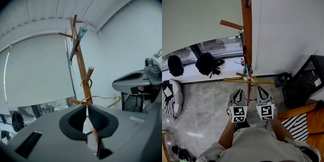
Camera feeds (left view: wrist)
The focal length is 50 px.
Give me the depth of the stand at (86,84).
A) 4 inches
B) 17 inches
C) 34 inches
D) 9 inches

D

At what distance from the camera does the spot at pixel (118,79) appear?
A) 2 inches
B) 5 inches
C) 3 inches
D) 1 inch

B

In this image, is the spot at pixel (74,80) over 20 inches away from the camera?
A) Yes
B) No

A

